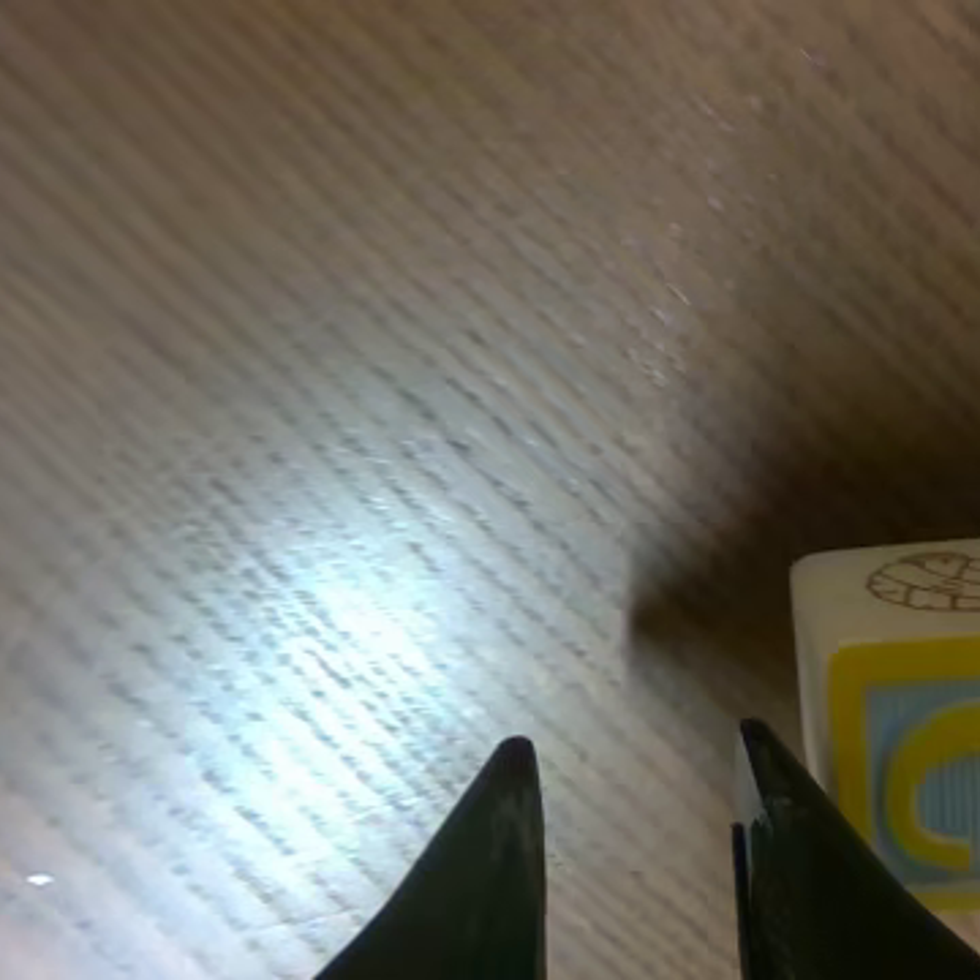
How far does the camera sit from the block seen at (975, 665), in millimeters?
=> ~83 millimeters
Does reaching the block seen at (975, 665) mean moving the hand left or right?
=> right
